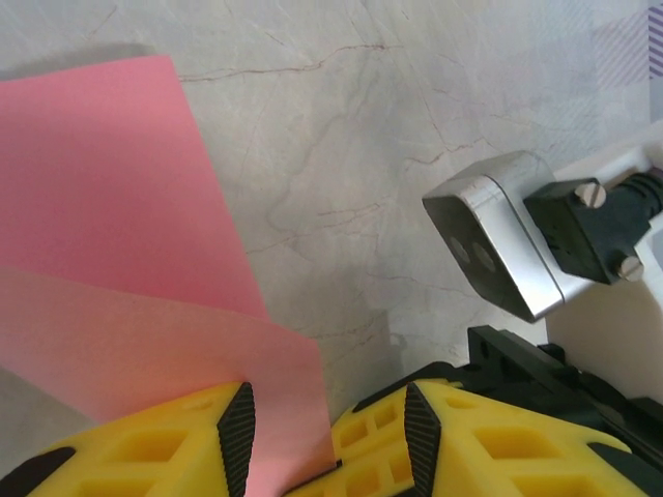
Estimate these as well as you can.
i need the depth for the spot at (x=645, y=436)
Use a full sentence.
The spot at (x=645, y=436) sits 9.6 cm from the camera.

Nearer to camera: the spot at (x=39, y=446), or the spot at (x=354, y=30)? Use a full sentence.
The spot at (x=39, y=446) and the spot at (x=354, y=30) differ in depth, and the closer of them is the spot at (x=39, y=446).

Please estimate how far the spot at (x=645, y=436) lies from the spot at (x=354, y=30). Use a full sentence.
The distance of the spot at (x=645, y=436) from the spot at (x=354, y=30) is about 15.2 cm.

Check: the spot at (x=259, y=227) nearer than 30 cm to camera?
Yes.

